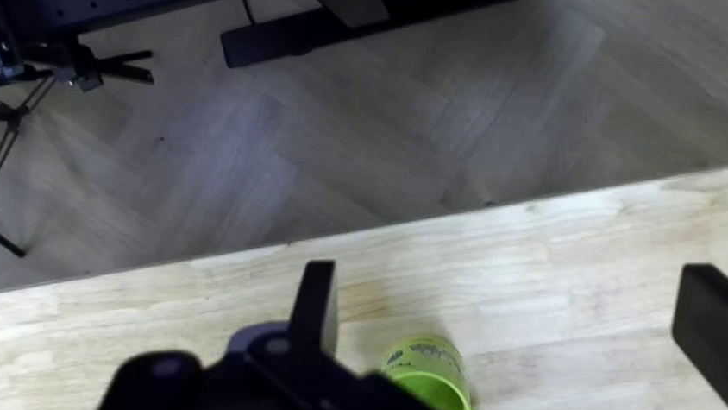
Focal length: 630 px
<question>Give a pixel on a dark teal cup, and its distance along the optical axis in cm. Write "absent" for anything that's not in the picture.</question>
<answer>absent</answer>
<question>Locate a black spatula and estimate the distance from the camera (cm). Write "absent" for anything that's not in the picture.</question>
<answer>absent</answer>
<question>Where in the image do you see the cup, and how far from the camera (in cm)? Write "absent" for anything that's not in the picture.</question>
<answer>(x=432, y=366), 53 cm</answer>
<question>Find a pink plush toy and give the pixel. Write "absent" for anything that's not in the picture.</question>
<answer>absent</answer>
